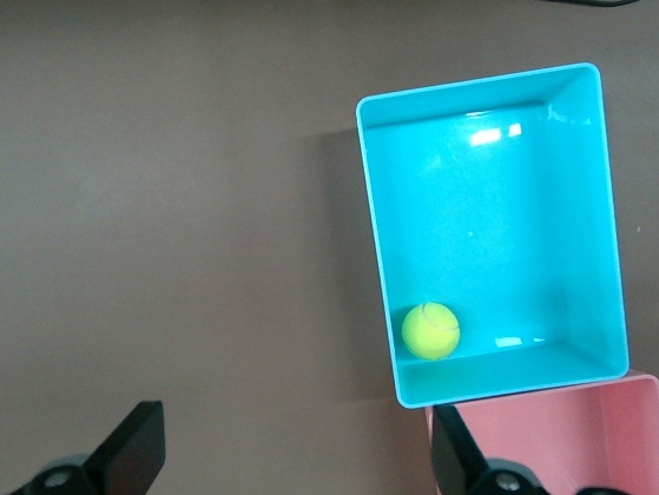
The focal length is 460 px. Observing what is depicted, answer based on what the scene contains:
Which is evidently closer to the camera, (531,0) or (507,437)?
(531,0)

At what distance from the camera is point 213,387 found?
0.581 metres

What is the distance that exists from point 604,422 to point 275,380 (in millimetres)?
418

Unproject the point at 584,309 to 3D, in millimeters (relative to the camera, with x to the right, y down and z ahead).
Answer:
(295, 72, 523)

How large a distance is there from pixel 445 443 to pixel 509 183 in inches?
18.96

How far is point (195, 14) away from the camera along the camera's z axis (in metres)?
0.549

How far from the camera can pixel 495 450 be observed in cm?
57.4

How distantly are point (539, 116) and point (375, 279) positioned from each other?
0.280m

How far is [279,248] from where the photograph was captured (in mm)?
566

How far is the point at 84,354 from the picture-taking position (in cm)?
58.3

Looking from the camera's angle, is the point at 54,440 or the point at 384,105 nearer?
the point at 384,105

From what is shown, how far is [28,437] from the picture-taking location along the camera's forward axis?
592mm

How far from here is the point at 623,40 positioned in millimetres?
536

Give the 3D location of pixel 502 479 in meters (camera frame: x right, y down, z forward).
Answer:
(0.040, 0.054, 0.105)

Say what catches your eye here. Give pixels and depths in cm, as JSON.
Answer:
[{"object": "blue bin", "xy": [376, 236], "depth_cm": 46.0}]

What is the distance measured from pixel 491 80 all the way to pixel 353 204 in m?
0.205

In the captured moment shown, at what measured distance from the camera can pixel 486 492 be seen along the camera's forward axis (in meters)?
0.102

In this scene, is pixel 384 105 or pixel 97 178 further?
pixel 97 178
